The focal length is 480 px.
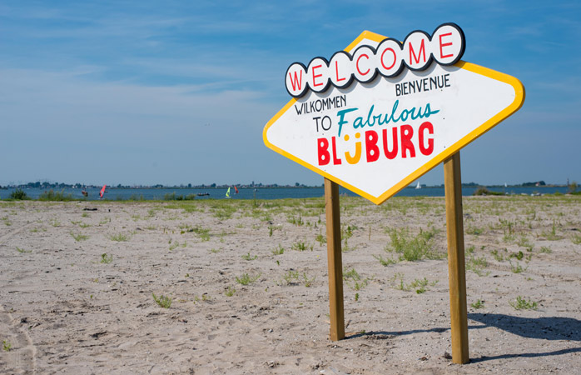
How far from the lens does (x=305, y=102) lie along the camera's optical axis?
5281 mm

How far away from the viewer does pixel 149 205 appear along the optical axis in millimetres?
26203

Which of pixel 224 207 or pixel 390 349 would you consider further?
pixel 224 207

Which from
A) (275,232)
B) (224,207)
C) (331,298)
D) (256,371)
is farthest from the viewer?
(224,207)

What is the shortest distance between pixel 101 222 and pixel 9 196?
20.5 metres

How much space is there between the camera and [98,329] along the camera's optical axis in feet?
18.3

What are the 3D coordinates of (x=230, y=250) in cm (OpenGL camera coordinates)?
(-136, -142, -1091)

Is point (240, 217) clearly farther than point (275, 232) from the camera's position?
Yes

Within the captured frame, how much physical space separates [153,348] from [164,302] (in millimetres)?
1630

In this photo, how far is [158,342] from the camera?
5133mm

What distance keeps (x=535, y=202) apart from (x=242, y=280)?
24.7 meters

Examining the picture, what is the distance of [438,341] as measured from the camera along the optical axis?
16.1 feet

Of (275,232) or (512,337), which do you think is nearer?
(512,337)

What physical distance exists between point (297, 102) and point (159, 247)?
23.4ft

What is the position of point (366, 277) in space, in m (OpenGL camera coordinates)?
(1.29, -1.51, -8.16)

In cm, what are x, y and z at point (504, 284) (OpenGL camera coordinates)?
(324, -147, -730)

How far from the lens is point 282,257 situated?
10148 mm

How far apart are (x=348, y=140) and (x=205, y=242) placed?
312 inches

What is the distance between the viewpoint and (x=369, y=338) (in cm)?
512

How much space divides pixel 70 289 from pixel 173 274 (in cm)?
173

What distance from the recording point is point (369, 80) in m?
4.59

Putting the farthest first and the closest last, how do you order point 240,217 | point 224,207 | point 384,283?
point 224,207
point 240,217
point 384,283

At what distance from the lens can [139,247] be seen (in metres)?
11.1
